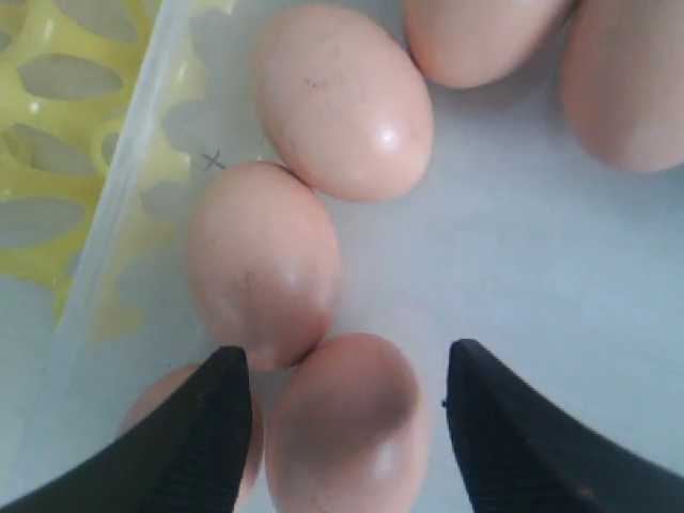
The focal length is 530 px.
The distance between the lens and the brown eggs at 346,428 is 4.9 inches.
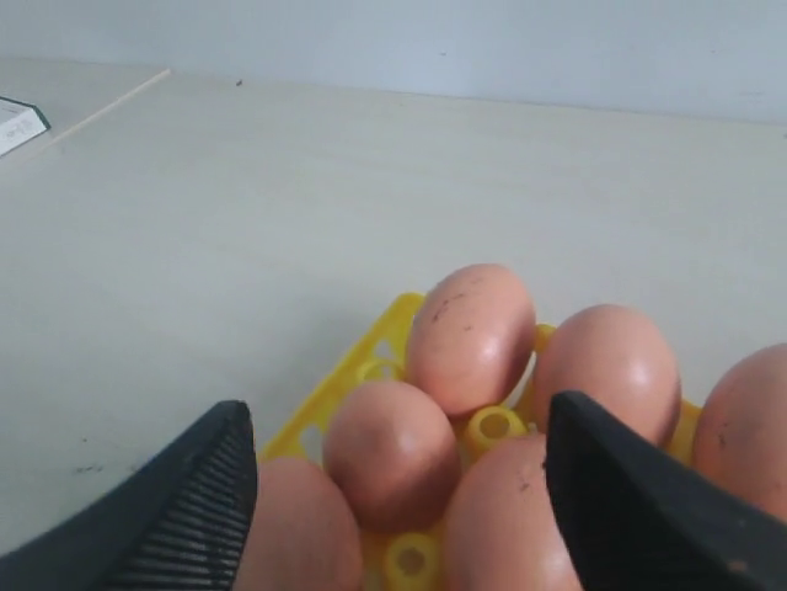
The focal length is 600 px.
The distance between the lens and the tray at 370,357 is 9.6 inches.
